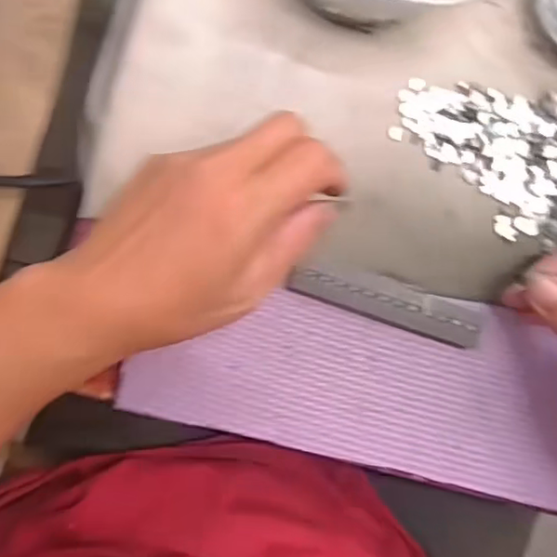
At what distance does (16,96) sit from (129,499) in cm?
23.3

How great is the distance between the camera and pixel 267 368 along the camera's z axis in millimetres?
292

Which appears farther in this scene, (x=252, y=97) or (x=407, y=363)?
(x=407, y=363)

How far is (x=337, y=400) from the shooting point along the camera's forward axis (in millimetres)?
300

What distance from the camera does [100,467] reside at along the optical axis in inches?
13.38

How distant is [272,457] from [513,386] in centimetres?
15.6

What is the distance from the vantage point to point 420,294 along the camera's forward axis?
296 mm

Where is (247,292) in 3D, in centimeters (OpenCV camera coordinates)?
(-1.3, 0.4, 22.1)

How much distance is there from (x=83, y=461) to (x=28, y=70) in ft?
0.758

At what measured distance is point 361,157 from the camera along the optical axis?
29.2 cm

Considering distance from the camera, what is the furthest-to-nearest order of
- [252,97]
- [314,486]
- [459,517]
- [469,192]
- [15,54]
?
[459,517]
[314,486]
[469,192]
[252,97]
[15,54]

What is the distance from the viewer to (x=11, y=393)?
211 millimetres

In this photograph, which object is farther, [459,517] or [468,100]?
[459,517]

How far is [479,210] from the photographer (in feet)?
1.016

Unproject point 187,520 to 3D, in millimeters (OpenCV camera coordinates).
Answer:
(-54, 133, 335)

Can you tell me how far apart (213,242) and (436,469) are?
18.8 centimetres

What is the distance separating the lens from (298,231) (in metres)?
0.233

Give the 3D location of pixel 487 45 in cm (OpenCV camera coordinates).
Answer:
(11.3, -12.8, 30.5)

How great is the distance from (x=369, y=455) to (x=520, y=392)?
8.4 cm

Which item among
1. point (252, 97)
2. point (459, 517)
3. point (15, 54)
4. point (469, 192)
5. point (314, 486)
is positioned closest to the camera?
point (15, 54)

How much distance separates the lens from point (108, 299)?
20.9 cm

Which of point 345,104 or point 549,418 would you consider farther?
point 549,418

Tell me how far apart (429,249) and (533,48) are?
0.409ft
